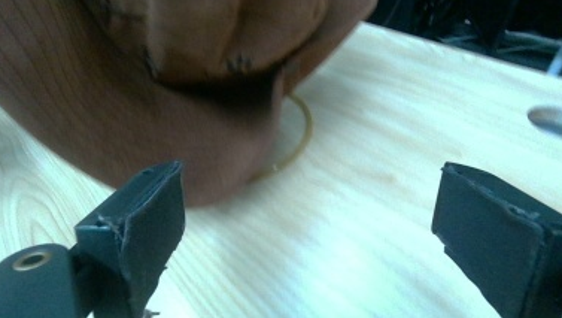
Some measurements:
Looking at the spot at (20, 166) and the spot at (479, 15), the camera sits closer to the spot at (20, 166).
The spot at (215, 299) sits 0.193 metres from the camera.
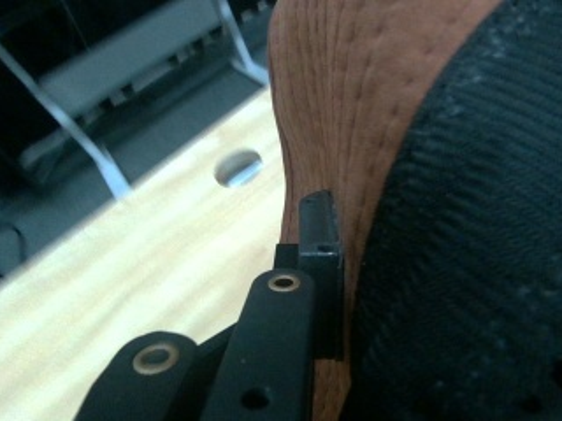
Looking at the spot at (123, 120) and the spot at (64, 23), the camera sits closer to the spot at (64, 23).
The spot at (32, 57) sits 1.346 metres from the camera.
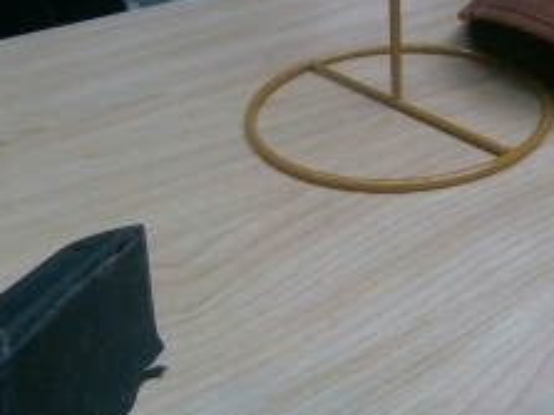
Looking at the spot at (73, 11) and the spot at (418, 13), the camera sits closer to the spot at (418, 13).
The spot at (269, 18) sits 0.440 metres from the camera.
